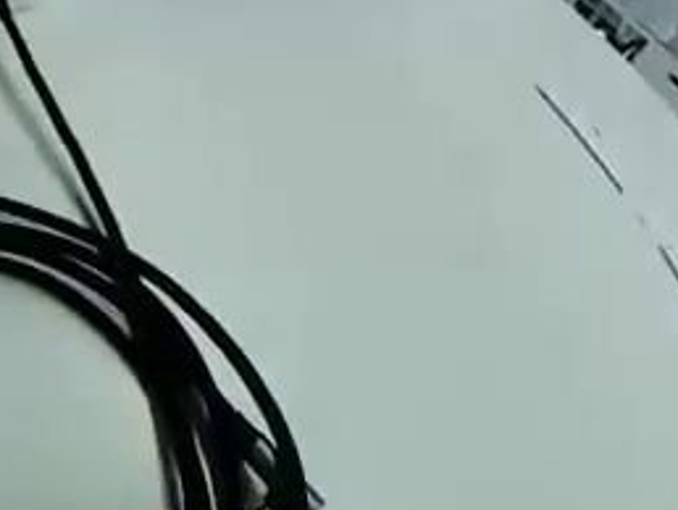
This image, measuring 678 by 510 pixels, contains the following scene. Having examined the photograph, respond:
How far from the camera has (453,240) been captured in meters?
0.247

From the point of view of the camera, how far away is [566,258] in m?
0.292

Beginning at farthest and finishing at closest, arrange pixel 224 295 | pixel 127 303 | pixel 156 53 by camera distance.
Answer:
pixel 156 53, pixel 224 295, pixel 127 303

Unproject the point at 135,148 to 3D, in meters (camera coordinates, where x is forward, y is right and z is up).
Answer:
(0.194, -0.074, 0.041)

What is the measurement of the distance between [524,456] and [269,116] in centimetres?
17.6

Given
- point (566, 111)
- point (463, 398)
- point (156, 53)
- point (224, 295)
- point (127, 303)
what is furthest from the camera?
point (566, 111)

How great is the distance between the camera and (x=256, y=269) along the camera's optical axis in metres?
0.184

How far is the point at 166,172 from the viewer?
0.194 metres

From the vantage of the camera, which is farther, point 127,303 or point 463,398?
point 463,398

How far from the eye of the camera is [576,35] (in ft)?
2.611

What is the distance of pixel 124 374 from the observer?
0.139m

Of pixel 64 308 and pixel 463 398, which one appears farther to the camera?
pixel 463 398

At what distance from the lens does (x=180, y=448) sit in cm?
13.2

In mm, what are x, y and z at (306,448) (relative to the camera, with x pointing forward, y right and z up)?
(151, -8, -54)

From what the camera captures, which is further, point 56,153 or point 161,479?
point 56,153

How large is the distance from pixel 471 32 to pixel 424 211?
31.3 cm

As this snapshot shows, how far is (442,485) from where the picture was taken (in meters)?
0.165

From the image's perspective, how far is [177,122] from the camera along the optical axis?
8.46 inches

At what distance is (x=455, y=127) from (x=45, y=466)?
0.284 metres

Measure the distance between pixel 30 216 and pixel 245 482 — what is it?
0.338 ft

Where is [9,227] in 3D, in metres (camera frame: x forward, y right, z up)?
(0.142, -0.096, 0.009)

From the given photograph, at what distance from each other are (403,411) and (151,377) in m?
0.081

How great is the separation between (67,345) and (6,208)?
0.051 meters
